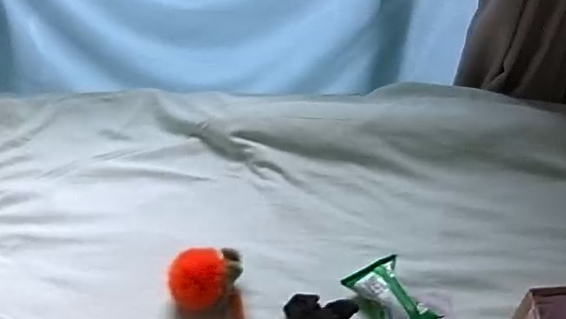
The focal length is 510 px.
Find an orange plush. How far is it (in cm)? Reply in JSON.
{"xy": [203, 276], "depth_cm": 54.6}
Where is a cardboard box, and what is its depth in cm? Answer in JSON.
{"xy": [555, 314], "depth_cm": 53.8}
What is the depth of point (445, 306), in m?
0.613
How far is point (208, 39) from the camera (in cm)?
102.5
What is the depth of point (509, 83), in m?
0.900
